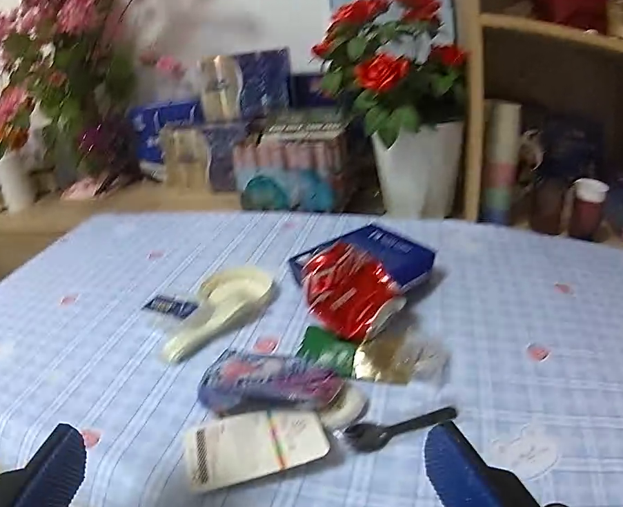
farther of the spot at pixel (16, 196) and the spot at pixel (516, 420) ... spot at pixel (16, 196)
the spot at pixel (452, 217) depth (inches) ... 30.7
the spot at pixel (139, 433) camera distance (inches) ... 13.0
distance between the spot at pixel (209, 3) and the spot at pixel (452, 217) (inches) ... 32.7
